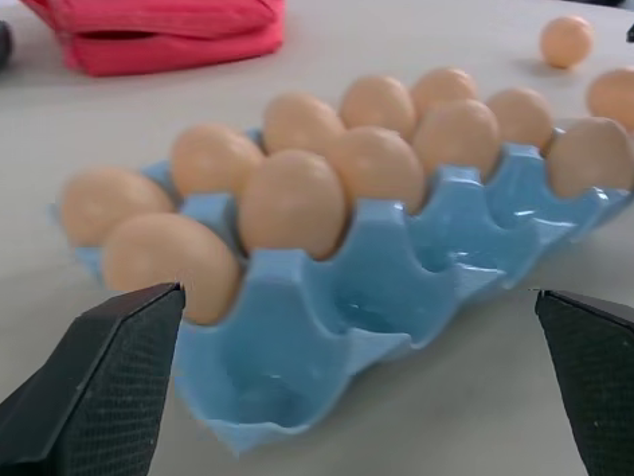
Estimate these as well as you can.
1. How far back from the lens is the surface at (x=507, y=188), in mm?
226
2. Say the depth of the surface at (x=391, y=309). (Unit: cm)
18.7
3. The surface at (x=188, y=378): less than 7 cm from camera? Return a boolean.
false
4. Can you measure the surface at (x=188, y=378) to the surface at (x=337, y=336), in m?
0.044
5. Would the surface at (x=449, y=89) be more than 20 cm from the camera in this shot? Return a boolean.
true
